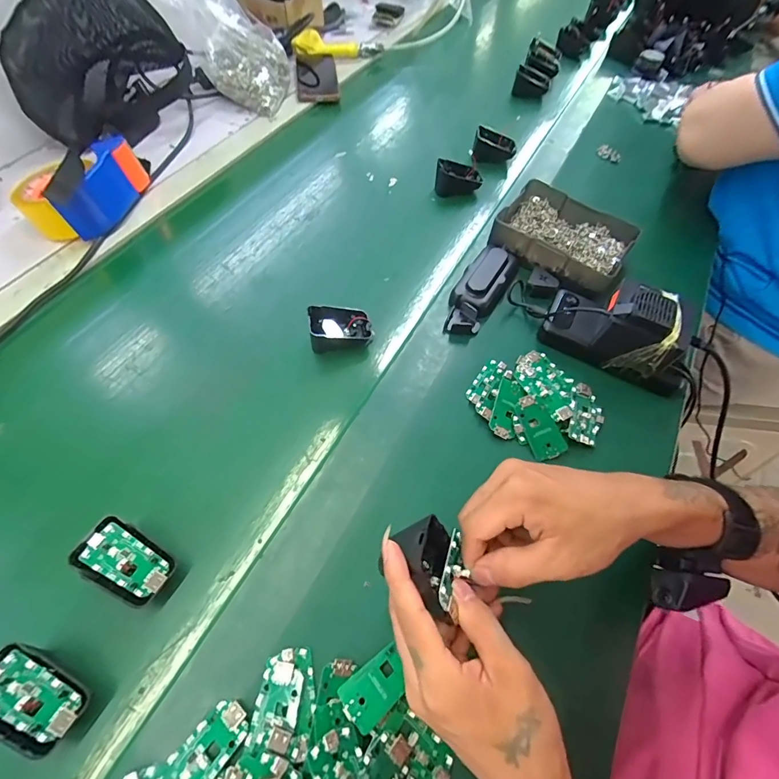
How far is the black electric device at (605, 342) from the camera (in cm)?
43.0
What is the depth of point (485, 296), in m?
0.473
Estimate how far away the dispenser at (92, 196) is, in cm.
53.6
